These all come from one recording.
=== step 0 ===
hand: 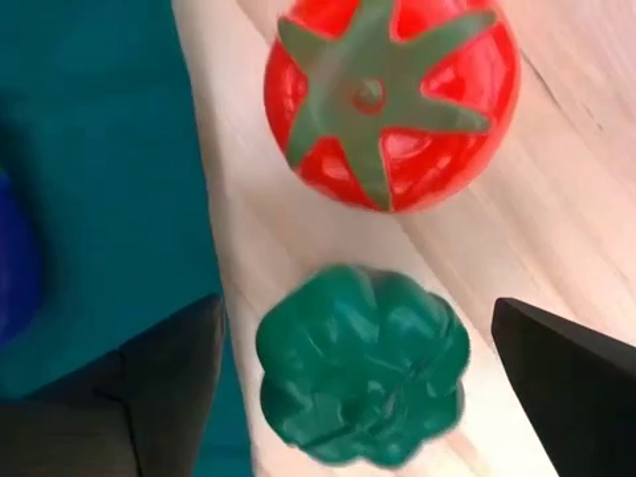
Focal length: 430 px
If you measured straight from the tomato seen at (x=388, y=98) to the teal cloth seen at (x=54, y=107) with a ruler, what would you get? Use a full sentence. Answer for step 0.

The distance separating the tomato seen at (x=388, y=98) and the teal cloth seen at (x=54, y=107) is roughly 10.6cm.

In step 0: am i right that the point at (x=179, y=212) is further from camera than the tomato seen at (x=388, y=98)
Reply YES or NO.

YES

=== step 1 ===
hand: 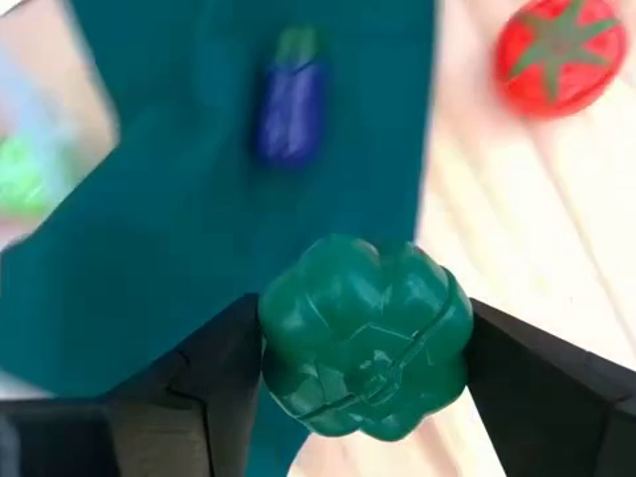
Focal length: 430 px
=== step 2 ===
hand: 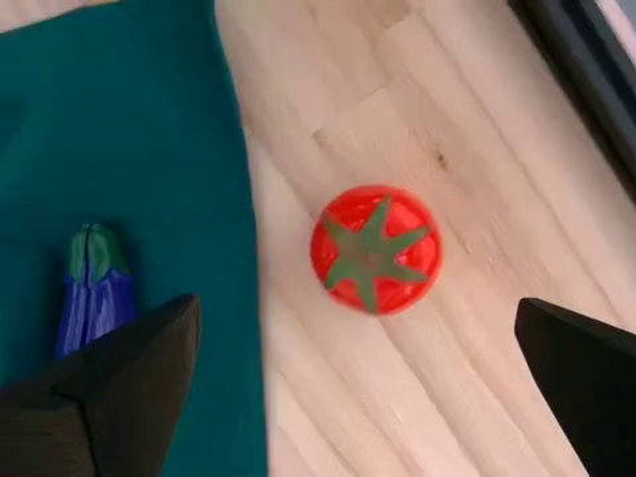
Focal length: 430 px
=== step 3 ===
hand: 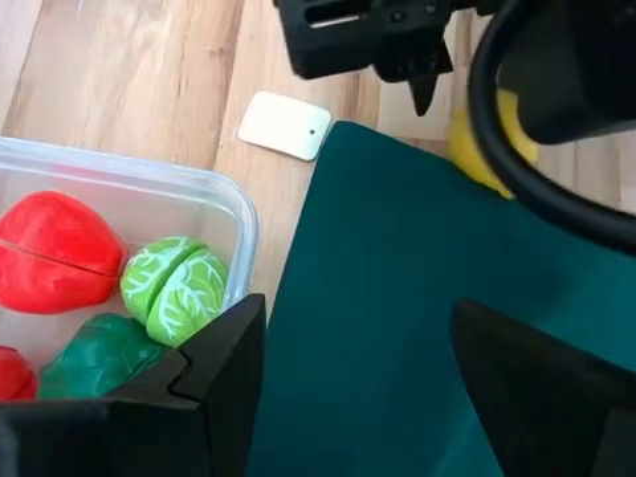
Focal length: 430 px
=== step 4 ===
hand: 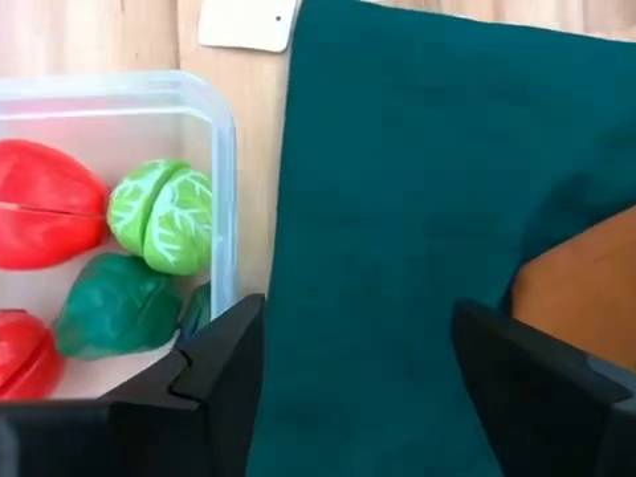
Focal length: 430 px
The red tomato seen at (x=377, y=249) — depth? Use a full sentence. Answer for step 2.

From where the picture was taken, the red tomato seen at (x=377, y=249) is about 16.5cm away.

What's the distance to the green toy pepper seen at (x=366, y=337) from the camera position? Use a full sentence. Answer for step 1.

The distance from the camera to the green toy pepper seen at (x=366, y=337) comes out to 8.7cm.

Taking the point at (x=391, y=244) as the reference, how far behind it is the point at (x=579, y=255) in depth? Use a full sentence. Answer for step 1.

The point at (x=579, y=255) is more remote from the camera than the point at (x=391, y=244) by 13.7cm.

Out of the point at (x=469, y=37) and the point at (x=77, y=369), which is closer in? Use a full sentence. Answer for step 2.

The point at (x=469, y=37) and the point at (x=77, y=369) differ in depth, and the closer of them is the point at (x=77, y=369).

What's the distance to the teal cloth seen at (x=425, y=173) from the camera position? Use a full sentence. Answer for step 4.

Looking through the camera, the teal cloth seen at (x=425, y=173) is about 20.9cm away.

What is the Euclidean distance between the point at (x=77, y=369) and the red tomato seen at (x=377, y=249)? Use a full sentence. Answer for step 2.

Going straight from the point at (x=77, y=369) to the red tomato seen at (x=377, y=249) covers 11.7cm.

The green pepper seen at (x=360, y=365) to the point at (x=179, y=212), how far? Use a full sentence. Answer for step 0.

From the green pepper seen at (x=360, y=365) to the point at (x=179, y=212) it is 7.7cm.

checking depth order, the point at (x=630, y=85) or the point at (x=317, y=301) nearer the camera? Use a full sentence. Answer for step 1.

Of the two, the point at (x=630, y=85) and the point at (x=317, y=301), the one nearest the camera is the point at (x=317, y=301).

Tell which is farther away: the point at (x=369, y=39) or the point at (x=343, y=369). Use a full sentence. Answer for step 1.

Of the point at (x=369, y=39) and the point at (x=343, y=369), the more remote from the camera is the point at (x=369, y=39).

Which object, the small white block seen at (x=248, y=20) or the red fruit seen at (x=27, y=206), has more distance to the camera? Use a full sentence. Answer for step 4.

Between the small white block seen at (x=248, y=20) and the red fruit seen at (x=27, y=206), the greater distance from the camera belongs to the small white block.

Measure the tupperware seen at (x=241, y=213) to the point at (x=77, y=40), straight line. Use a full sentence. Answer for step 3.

The Euclidean distance from the tupperware seen at (x=241, y=213) to the point at (x=77, y=40) measures 20.7cm.

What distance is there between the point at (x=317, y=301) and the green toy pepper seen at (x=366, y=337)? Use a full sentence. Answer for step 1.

The segment joining the point at (x=317, y=301) and the green toy pepper seen at (x=366, y=337) has a length of 1.2cm.

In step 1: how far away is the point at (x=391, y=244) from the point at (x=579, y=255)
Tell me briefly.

Straight-line distance, the point at (x=579, y=255) to the point at (x=391, y=244): 18.6cm.

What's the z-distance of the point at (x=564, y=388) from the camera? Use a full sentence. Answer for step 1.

The z-distance from the camera to the point at (x=564, y=388) is 6.9cm.

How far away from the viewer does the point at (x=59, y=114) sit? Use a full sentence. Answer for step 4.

The distance between the lens and the point at (x=59, y=114) is 17.7cm.

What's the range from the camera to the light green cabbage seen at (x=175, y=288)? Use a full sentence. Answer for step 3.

The distance between the lens and the light green cabbage seen at (x=175, y=288) is 19.1cm.

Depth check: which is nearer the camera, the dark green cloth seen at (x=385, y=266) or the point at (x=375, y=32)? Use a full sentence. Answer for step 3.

Depth-wise, of the dark green cloth seen at (x=385, y=266) and the point at (x=375, y=32), the nearer is the point at (x=375, y=32).

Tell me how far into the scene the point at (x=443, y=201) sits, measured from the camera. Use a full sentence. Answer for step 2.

The distance between the lens and the point at (x=443, y=201) is 21.1cm.

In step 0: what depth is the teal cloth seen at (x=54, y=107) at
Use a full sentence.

The teal cloth seen at (x=54, y=107) has a depth from the camera of 13.1cm.

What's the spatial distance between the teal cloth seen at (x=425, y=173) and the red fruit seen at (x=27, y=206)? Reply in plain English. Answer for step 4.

Straight-line distance, the teal cloth seen at (x=425, y=173) to the red fruit seen at (x=27, y=206): 17.8cm.

